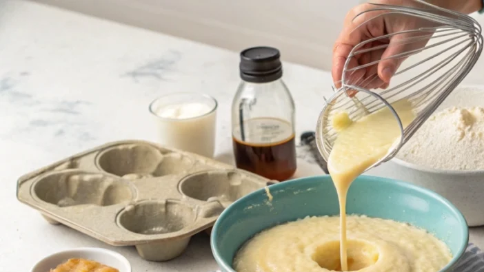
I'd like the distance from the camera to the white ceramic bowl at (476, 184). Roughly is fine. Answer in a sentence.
Along the camera's viewing axis, the white ceramic bowl at (476, 184) is 1.3 m out.
